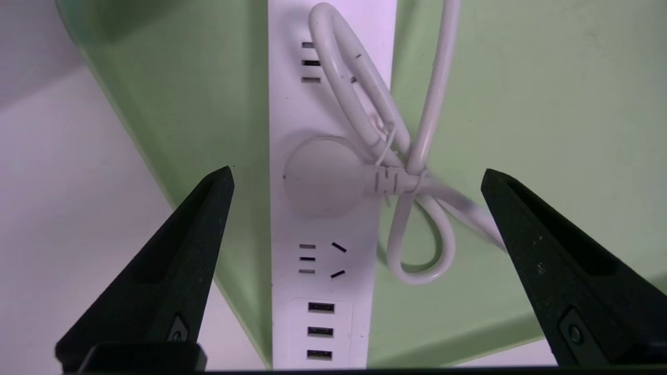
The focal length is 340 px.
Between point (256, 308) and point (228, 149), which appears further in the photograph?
point (256, 308)

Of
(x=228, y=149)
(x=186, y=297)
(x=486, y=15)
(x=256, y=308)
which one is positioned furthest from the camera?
(x=256, y=308)

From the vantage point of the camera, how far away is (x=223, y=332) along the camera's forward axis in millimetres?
209

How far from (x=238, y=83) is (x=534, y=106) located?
0.468ft

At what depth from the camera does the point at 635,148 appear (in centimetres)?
16.0

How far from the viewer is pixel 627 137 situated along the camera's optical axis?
159 mm

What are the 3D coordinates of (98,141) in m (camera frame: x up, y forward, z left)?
(0.026, 0.179, 0.126)

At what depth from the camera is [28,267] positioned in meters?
0.20

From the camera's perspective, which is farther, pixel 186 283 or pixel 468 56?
pixel 468 56

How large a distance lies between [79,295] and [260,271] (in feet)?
0.39

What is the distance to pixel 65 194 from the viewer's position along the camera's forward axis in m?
0.19

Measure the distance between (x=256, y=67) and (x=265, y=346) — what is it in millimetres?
157

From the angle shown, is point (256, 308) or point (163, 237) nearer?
point (163, 237)

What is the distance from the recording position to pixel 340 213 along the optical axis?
13.0cm

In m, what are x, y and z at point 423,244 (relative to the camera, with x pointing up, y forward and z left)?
(-0.029, 0.181, -0.049)

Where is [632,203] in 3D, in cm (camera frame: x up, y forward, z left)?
(-0.7, 16.7, -15.1)

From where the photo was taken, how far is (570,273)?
0.08m

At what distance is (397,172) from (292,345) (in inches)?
4.09

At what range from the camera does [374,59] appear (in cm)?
12.8

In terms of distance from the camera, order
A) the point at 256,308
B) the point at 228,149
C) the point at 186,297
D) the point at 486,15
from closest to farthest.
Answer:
the point at 186,297, the point at 486,15, the point at 228,149, the point at 256,308

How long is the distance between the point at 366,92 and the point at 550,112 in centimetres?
9.5

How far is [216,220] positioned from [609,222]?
0.19m

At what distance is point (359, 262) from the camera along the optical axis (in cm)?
15.2
